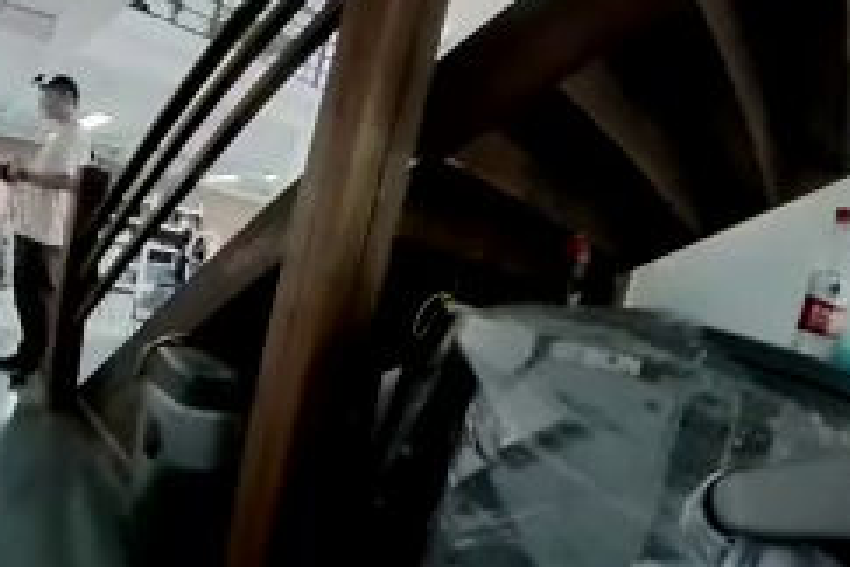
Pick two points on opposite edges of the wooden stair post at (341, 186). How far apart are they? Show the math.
Real size ≈ 19.7 cm
Edge pixels: (303, 180), (403, 197)
Size in pixels = √((403 - 303)² + (197 - 180)²) = 101 px
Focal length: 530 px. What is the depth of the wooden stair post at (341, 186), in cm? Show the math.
Depth = focal length × real size / size in pixels = 530 × 19.7 / 101 = 103.4 cm
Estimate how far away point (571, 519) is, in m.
0.607
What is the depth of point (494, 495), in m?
0.686
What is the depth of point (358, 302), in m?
1.018
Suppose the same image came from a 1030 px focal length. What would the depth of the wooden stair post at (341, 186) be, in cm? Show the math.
Depth = focal length × real size / size in pixels = 1030 × 19.7 / 101 = 200.9 cm
